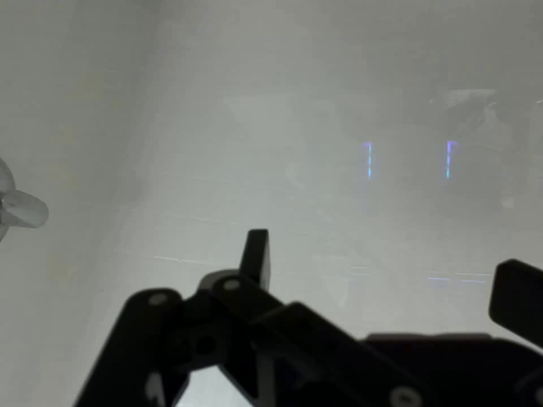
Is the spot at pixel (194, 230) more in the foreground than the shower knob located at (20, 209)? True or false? false
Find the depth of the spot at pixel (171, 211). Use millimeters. 1026 mm
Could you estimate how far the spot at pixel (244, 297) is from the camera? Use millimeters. 111 mm
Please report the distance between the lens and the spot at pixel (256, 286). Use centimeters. 12 cm
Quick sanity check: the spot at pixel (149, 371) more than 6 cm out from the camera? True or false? true
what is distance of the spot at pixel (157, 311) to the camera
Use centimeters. 10 cm
